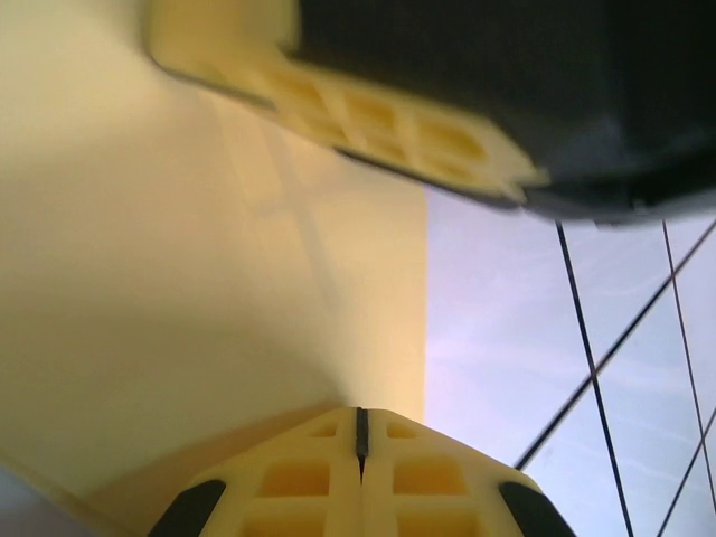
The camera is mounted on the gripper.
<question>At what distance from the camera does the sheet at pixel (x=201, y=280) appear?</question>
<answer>7.9 centimetres</answer>
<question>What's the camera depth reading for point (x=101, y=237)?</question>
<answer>6.9 centimetres</answer>
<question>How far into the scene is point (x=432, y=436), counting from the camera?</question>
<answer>7.7 centimetres</answer>
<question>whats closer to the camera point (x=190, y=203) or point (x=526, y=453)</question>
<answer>Point (x=190, y=203)</answer>
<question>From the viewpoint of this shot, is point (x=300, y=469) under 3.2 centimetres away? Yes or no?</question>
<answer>No</answer>
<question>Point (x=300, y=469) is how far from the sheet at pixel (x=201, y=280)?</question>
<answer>3.7 centimetres</answer>
